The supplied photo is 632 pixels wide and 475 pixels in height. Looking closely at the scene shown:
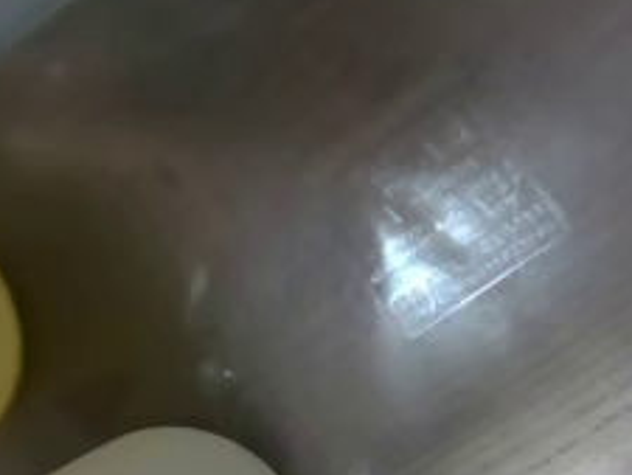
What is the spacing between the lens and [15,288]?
0.669 ft

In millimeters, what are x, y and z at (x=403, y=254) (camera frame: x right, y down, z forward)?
(18, 4, 190)

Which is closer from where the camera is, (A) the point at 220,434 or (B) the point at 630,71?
(B) the point at 630,71

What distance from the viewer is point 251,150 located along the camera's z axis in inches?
7.53

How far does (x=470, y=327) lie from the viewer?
190 millimetres

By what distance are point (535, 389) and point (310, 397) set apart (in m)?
0.05

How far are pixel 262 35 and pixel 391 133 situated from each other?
33mm

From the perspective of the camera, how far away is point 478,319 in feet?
0.62

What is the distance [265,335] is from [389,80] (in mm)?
60

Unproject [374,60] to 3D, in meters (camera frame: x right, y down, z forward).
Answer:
(0.012, -0.035, 0.185)

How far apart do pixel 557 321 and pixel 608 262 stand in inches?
0.63

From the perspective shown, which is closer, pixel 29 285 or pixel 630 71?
pixel 630 71

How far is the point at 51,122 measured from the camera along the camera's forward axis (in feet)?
0.65

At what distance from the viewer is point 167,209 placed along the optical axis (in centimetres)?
19.6

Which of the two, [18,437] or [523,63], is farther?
[18,437]

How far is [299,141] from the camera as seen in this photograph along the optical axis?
0.19 m

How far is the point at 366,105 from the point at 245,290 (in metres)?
0.05

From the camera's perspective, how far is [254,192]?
193mm

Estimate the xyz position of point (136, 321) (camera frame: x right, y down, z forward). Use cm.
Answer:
(-3.9, 1.9, 20.1)

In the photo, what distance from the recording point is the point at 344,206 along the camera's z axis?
19.1cm

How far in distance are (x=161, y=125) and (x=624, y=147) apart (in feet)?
0.31
